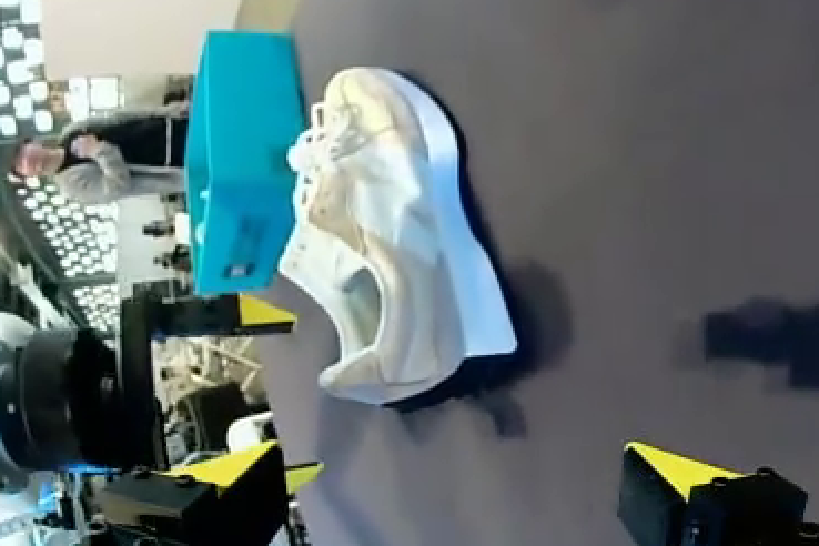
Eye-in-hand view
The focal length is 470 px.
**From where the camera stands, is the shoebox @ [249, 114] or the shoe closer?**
the shoe

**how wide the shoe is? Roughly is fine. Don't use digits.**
five inches

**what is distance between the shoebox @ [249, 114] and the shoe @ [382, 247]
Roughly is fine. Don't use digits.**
sixteen inches

